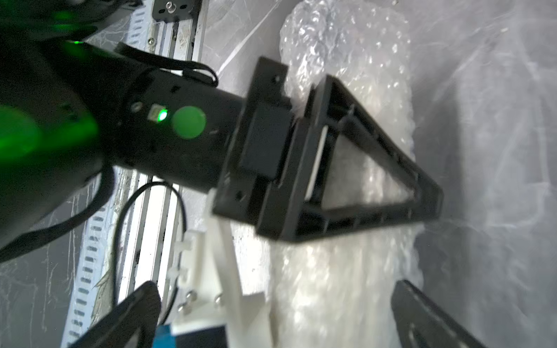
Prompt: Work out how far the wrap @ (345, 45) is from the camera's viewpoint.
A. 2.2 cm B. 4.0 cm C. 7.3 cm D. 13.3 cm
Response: D. 13.3 cm

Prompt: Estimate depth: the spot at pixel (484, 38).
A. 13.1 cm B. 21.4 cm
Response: B. 21.4 cm

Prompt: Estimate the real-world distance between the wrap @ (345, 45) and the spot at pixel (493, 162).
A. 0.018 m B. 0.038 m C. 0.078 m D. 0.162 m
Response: D. 0.162 m

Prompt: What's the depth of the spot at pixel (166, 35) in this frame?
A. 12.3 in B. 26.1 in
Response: A. 12.3 in

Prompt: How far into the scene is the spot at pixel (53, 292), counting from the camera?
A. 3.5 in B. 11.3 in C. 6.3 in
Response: B. 11.3 in

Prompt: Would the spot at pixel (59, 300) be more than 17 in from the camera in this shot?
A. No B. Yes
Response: A. No

